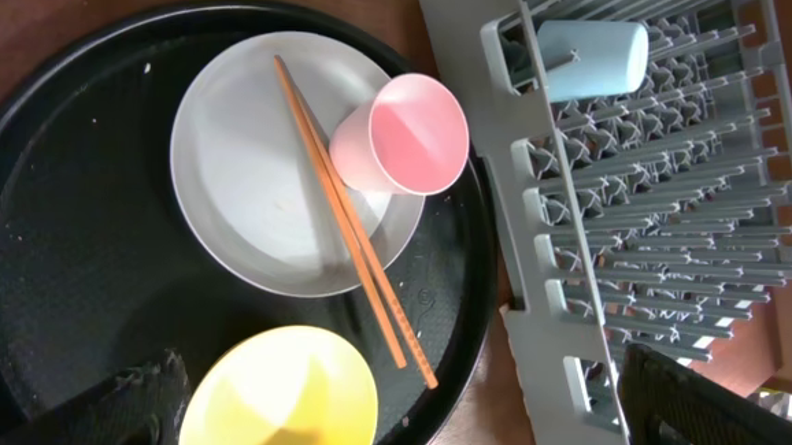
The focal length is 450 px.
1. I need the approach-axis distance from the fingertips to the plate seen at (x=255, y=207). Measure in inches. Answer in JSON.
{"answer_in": 8.2}
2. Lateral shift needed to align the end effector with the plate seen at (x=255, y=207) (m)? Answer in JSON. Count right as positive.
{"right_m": -0.105}
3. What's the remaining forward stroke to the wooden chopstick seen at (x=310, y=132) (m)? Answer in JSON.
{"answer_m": 0.245}
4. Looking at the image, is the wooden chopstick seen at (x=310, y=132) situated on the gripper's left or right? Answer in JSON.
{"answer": "left"}
